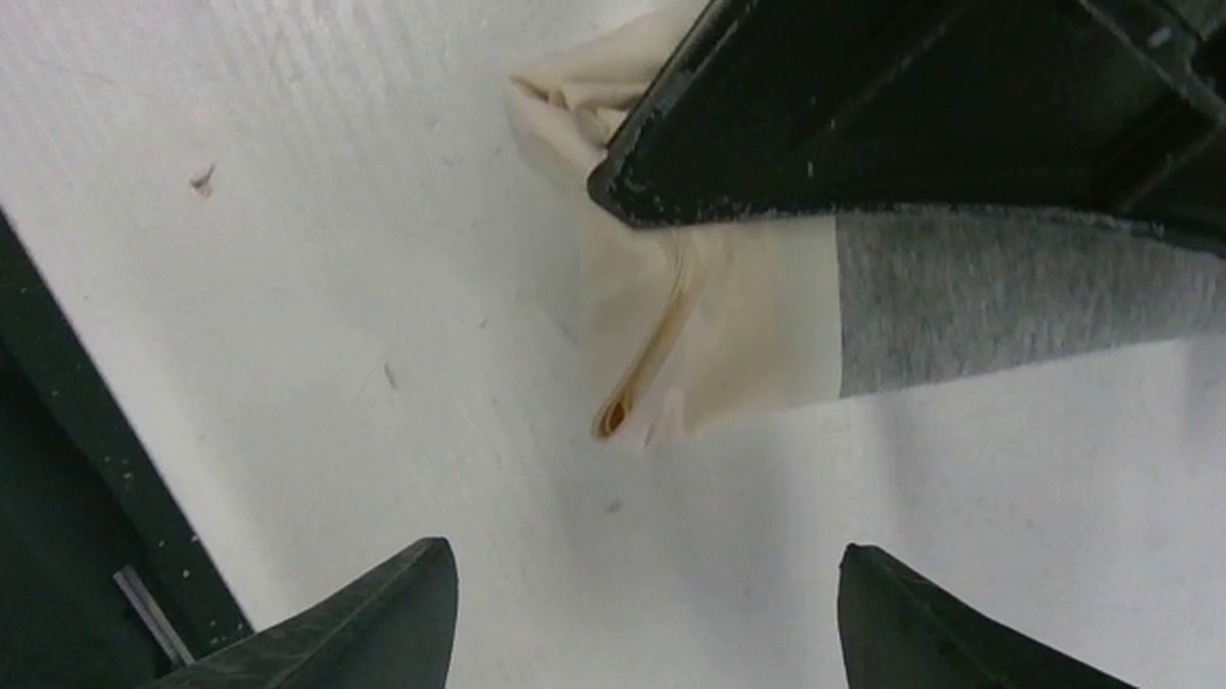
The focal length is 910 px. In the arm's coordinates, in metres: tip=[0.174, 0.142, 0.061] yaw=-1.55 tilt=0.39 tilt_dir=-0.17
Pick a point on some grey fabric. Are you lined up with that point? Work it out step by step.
Grey fabric: pixel (978, 295)
Where the gripper would land: (627, 412)
Error right in the image: about 0.074 m
Error up in the image: about 0.025 m
Image right, in the arm's axes = (cos(yaw), sin(yaw)) = (cos(-1.55), sin(-1.55)) = (0.021, -1.000)
Image up, in the arm's axes = (-sin(yaw), cos(yaw)) = (1.000, 0.021)
Move = error right * image right + error up * image up = 0.074 * (0.021, -1.000) + 0.025 * (1.000, 0.021) = (0.027, -0.073) m
Target = tip + move = (0.174, 0.142) + (0.027, -0.073) = (0.201, 0.069) m
Length of the move = sqrt(0.027^2 + (-0.073)^2) = 0.078 m
Lined up (within 0.02 m)? 0.078 >= 0.02, so no
